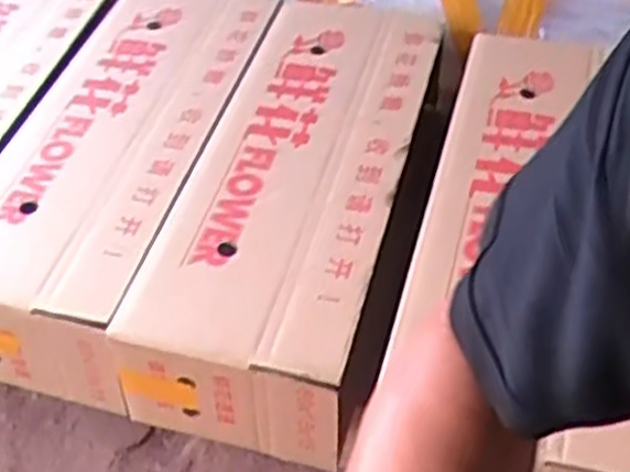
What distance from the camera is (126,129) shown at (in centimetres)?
111.0

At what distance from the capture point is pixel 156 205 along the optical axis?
3.139 ft

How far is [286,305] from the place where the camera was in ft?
2.67

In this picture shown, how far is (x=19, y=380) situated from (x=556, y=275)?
0.72 m

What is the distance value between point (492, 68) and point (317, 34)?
26.2 centimetres

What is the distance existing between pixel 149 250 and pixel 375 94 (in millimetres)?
385

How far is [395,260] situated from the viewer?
2.919ft

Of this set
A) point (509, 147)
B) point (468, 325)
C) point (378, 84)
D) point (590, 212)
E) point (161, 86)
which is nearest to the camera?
point (590, 212)

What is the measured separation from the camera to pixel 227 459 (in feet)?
3.39

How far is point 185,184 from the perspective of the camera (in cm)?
99.6

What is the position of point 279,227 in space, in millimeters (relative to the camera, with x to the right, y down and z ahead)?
(-39, -9, 919)

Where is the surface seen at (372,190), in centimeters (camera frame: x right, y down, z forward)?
(6.3, -5.0, 94.6)

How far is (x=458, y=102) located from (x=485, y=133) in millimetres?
99

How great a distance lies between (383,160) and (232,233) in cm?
21.7

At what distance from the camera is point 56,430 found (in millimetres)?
1072

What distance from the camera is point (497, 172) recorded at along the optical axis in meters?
0.99

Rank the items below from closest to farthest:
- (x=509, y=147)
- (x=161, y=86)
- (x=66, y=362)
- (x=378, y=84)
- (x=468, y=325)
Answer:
(x=468, y=325) → (x=66, y=362) → (x=509, y=147) → (x=378, y=84) → (x=161, y=86)

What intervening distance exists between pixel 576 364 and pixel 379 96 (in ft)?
2.61

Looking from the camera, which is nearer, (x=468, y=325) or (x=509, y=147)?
(x=468, y=325)

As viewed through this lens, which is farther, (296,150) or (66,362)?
(296,150)

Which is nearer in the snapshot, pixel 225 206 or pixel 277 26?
pixel 225 206

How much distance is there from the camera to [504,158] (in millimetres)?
1001

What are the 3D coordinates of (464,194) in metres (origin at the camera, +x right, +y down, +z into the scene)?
(0.165, -0.047, 0.960)
